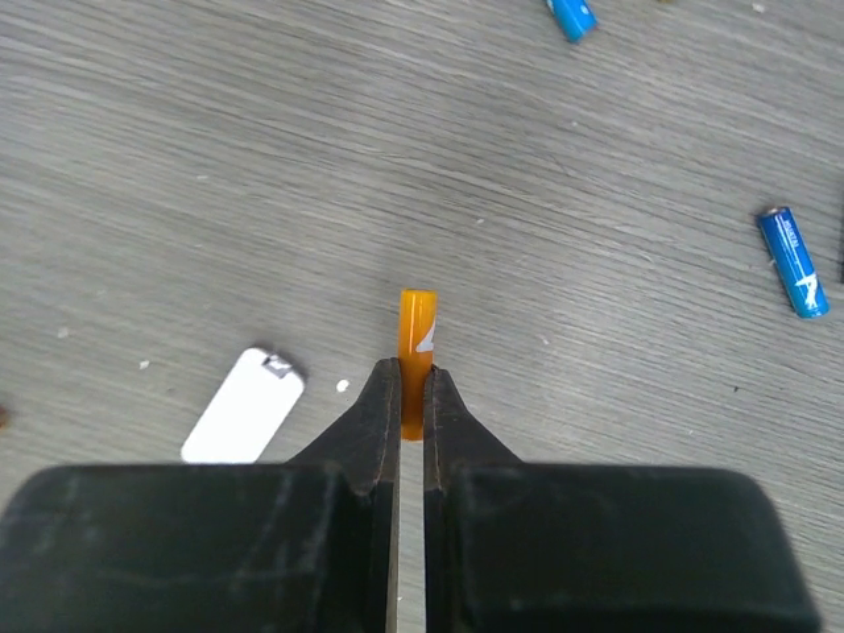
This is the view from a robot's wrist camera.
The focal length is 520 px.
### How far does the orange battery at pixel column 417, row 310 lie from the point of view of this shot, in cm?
about 14 cm

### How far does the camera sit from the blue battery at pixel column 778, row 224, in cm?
about 18 cm

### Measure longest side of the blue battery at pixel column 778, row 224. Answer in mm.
about 43 mm

